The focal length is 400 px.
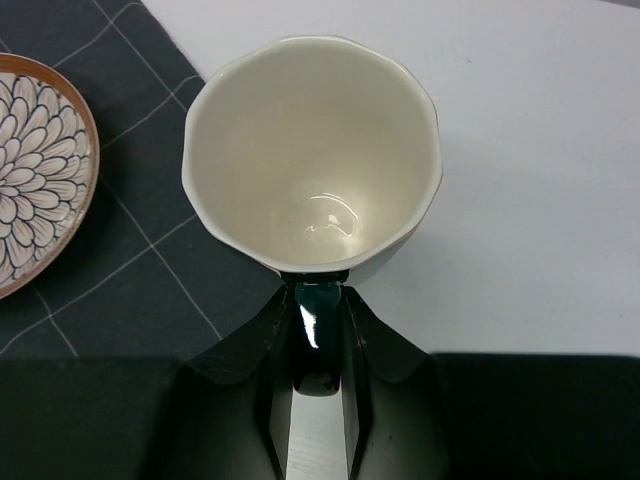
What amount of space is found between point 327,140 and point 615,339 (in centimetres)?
26.8

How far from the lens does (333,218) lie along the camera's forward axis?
167 millimetres

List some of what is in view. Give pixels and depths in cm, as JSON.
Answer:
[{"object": "cup", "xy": [312, 150], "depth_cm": 15.3}]

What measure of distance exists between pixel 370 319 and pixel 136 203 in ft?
0.868

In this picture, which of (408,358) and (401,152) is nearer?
(408,358)

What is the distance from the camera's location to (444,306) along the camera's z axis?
28.8 cm

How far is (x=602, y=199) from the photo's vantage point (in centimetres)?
30.1

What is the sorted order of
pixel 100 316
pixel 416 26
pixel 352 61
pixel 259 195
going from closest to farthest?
1. pixel 352 61
2. pixel 259 195
3. pixel 100 316
4. pixel 416 26

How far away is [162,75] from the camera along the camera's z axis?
0.333 metres

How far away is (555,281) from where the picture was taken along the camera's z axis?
28.8cm

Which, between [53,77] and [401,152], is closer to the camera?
[401,152]

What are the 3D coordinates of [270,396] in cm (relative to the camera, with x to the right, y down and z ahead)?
(-0.8, 2.8, 6.9)

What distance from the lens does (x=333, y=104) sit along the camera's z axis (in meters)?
0.139

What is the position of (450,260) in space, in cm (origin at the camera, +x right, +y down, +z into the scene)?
(10.0, 1.6, 29.5)

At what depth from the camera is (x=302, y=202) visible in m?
0.167

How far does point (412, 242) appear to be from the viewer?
299 mm

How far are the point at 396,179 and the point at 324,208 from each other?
40 mm

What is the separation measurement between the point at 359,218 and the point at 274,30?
25.9 centimetres
